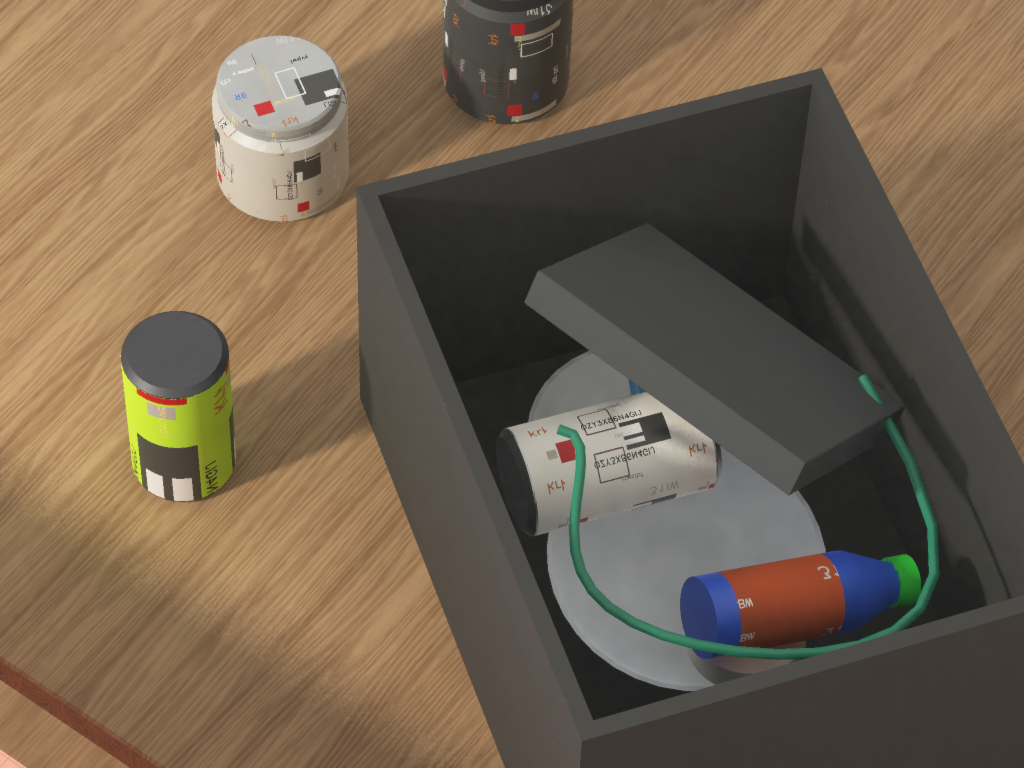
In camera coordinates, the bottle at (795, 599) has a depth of 7 ft.
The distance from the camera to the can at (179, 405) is 7 ft.
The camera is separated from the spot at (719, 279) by 7 ft.
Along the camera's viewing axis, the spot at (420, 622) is 8 ft out.
